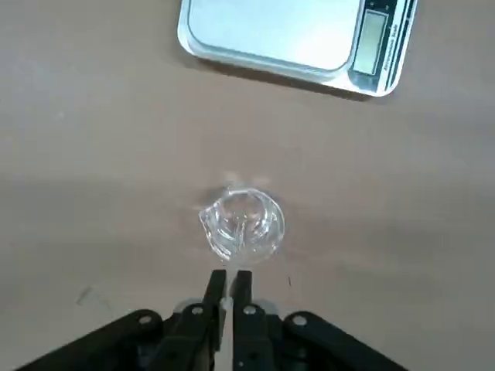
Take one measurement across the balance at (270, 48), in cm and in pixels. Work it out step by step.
Real span ≈ 20.2 cm
Edges: (183, 48), (407, 48)
Span in the image = 407 − 183 = 224 px
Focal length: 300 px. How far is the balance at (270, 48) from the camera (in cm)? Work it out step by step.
Distance from the camera = focal length × real span / span in the image = 300 × 20.2 / 224 = 27.1 cm
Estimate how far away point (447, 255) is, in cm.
32.1
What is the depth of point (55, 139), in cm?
27.5
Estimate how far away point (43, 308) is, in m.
0.292
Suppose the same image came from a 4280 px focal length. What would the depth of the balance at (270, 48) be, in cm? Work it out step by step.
Distance from the camera = focal length × real span / span in the image = 4280 × 20.2 / 224 = 386.0 cm
